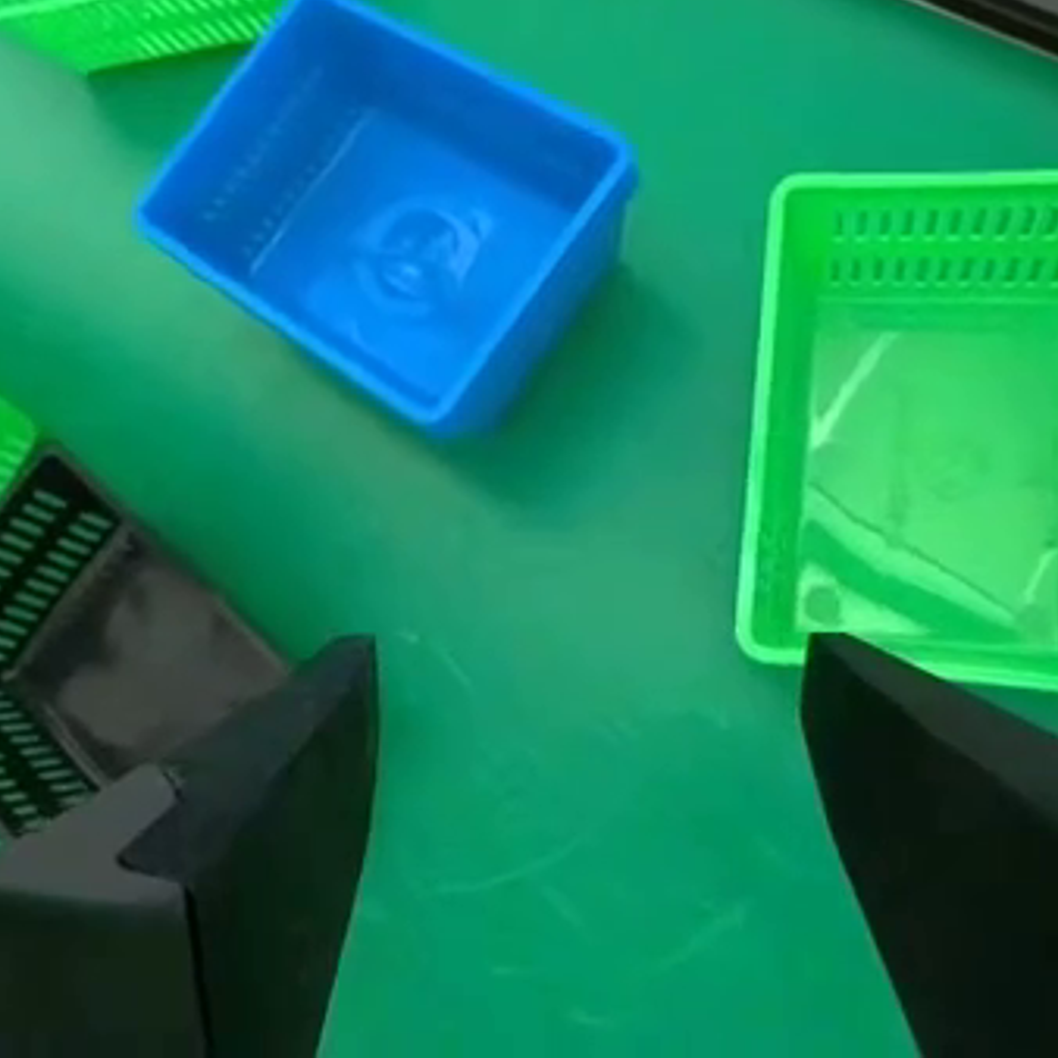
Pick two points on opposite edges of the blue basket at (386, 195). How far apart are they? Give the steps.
Physical span ≈ 12.8 cm
Edge pixels: (301, 342), (489, 69)
Span in pixels = √((489 − 301)² + (342 − 69)²) = 331 px
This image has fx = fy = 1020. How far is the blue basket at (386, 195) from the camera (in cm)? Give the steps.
Depth = focal length × physical span / span in pixels = 1020 × 12.8 / 331 = 39.4 cm
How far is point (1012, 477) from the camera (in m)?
0.328
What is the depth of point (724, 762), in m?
0.335
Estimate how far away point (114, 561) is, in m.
0.417
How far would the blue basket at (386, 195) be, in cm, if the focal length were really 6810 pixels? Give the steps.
Depth = focal length × physical span / span in pixels = 6810 × 12.8 / 331 = 263.3 cm
